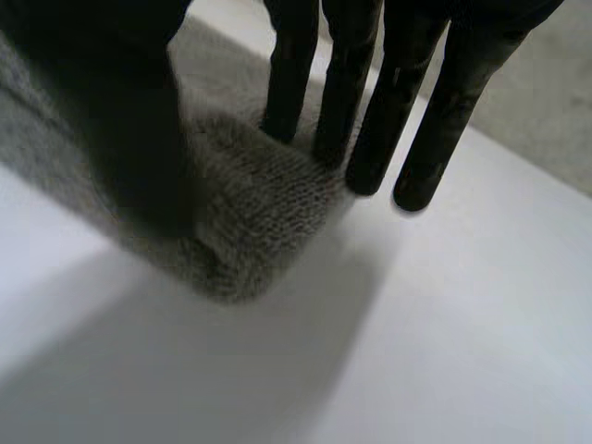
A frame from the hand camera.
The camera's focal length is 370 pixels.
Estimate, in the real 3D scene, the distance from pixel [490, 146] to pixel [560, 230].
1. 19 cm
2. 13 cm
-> 1
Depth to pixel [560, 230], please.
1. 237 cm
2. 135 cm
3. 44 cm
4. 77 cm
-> 3
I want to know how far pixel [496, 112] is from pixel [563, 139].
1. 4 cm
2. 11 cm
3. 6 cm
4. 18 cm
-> 2
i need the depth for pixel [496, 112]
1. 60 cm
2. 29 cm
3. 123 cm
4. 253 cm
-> 1
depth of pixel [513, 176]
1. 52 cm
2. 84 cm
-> 1
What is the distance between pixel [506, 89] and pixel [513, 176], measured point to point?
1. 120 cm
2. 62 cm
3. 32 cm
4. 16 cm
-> 4
